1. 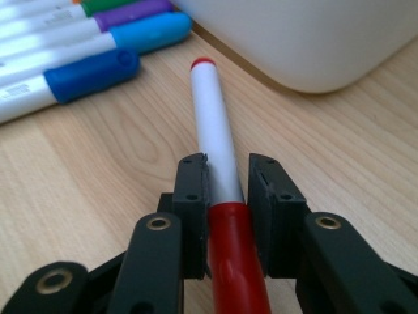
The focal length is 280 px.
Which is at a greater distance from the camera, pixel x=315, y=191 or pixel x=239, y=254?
pixel x=315, y=191
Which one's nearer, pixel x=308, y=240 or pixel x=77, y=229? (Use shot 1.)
pixel x=308, y=240
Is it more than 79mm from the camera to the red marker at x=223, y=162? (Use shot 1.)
yes
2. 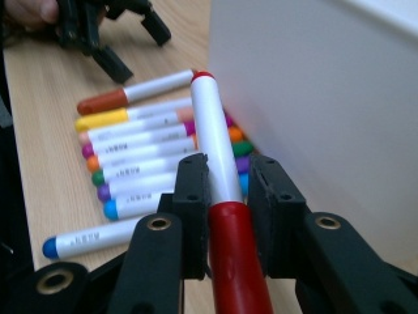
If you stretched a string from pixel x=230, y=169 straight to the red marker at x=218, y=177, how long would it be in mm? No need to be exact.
7
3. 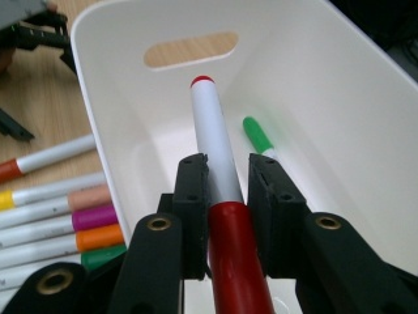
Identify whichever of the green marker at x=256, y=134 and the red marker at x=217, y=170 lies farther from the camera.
green marker
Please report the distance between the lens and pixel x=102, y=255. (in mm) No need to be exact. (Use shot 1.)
109
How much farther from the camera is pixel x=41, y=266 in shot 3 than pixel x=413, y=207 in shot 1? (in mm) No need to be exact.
87
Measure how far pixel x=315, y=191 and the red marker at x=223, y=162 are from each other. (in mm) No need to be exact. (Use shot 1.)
51
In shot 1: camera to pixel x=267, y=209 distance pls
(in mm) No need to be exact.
78
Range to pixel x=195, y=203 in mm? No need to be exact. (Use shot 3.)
73
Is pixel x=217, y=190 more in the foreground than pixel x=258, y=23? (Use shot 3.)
yes
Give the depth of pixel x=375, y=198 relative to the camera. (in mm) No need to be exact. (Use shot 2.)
157
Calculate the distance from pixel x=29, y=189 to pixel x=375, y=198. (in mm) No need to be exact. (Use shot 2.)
240
